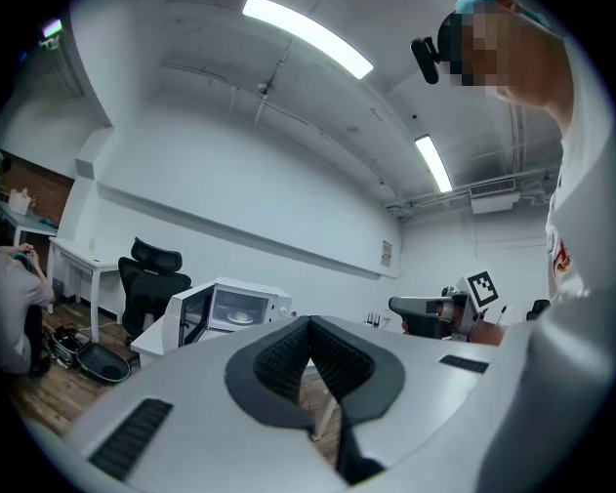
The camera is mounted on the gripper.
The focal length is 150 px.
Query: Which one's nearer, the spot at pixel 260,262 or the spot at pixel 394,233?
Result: spot at pixel 260,262
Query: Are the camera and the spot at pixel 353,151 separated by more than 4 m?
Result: no
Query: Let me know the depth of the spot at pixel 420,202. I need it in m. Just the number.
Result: 2.57
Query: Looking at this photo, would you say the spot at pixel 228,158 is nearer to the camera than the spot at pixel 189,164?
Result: no
